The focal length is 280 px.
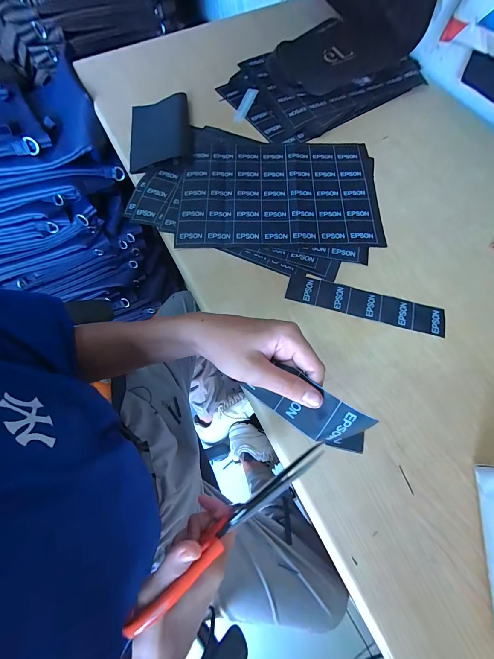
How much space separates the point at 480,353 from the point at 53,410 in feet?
1.497

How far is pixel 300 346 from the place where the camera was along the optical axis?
0.232m

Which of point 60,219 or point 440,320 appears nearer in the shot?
point 440,320

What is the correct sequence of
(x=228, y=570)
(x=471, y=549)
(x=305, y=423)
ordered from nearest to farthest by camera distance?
(x=305, y=423) → (x=471, y=549) → (x=228, y=570)

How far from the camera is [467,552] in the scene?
260mm

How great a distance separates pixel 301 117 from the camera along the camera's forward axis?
1.575 ft

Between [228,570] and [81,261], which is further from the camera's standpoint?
[81,261]

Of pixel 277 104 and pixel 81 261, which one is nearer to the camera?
pixel 277 104

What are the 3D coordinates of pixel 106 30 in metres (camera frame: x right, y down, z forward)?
(-0.353, -0.749, 0.706)

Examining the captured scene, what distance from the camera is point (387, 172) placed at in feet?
1.466

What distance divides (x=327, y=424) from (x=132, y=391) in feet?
1.344

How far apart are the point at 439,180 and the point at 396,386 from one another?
1.117ft

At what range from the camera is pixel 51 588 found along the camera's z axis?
19.6 cm

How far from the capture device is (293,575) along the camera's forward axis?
506 millimetres

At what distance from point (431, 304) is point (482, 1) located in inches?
15.51

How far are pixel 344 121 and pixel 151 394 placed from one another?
23.88 inches

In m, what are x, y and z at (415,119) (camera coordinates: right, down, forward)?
(0.287, -0.359, 0.481)

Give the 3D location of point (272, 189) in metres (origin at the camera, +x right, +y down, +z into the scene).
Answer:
(0.040, -0.215, 0.433)

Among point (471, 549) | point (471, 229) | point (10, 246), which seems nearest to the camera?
point (471, 549)

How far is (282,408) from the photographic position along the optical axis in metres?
0.238

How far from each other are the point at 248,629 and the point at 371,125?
1.293m

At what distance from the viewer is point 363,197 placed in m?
0.423

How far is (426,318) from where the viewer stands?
351mm
